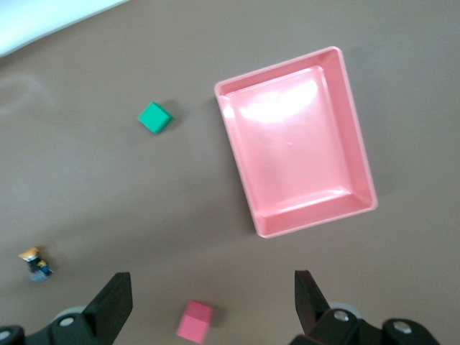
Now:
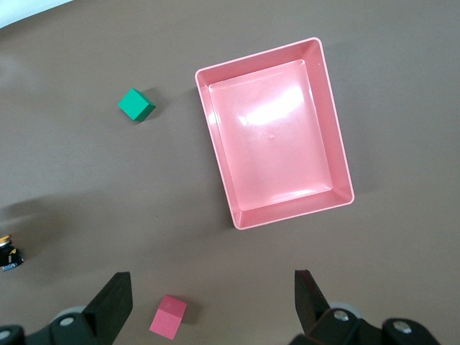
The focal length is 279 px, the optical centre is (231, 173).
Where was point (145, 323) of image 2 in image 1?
[171, 328]
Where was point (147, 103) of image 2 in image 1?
[166, 115]
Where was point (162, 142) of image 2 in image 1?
[181, 153]
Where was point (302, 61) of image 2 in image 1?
[319, 67]
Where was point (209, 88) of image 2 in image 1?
[227, 97]
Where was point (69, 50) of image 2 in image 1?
[87, 66]
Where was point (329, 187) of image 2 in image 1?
[349, 191]
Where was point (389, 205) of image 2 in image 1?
[409, 206]
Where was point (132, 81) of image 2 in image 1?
[150, 94]
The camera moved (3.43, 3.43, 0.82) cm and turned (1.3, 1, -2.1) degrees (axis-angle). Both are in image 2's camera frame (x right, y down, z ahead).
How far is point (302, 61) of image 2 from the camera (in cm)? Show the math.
Same point in image 1: (319, 67)
Lens distortion: small
Without the rotation = (319, 67) rotated by (-1.3, -1, 2.1) degrees = (317, 78)
Parallax in y = 78 - 61 = 17 px
Pixels from centre = 78 - 173 = -95 px
Depth = (focal length · move down - pixels from centre · move ahead) / parallax = (279 · 3.43 - (-95) · 0.82) / 17 = (956.97 - (-77.9)) / 17 = 1034.87 / 17 = 60.9 cm
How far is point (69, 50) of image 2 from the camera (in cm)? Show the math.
Same point in image 1: (87, 66)
Lens distortion: small
Without the rotation = (87, 66) rotated by (-1.3, -1, 2.1) degrees = (86, 67)
Parallax in x = 86 - 69 = 17 px
Pixels from centre = 86 - 231 = -145 px
Depth = (focal length · move right - pixels from centre · move ahead) / parallax = (279 · 3.43 - (-145) · 0.82) / 17 = (956.97 - (-118.9)) / 17 = 1075.87 / 17 = 63.3 cm
